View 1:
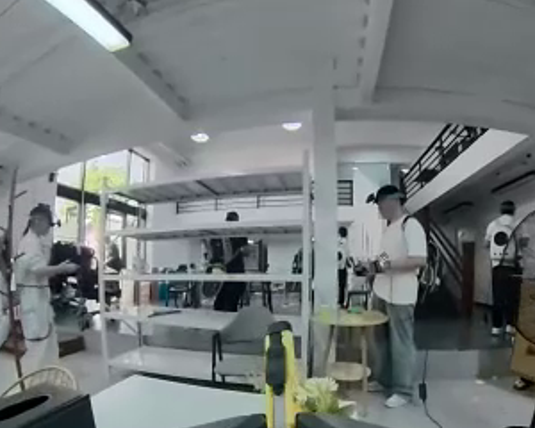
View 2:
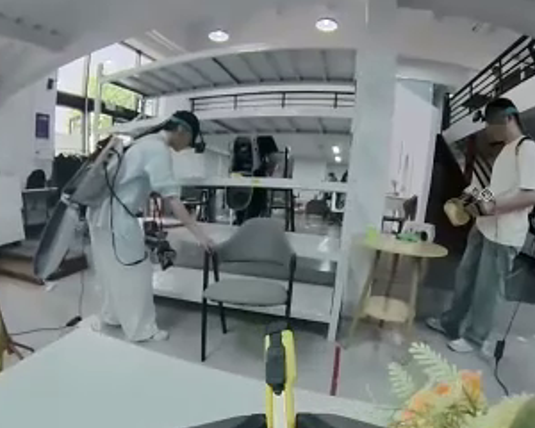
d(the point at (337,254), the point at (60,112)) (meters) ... 6.14
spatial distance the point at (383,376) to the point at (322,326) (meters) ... 0.66
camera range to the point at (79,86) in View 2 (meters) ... 5.29
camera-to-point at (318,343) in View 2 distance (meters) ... 1.65
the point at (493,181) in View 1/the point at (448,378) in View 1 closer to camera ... point at (448,378) in View 1
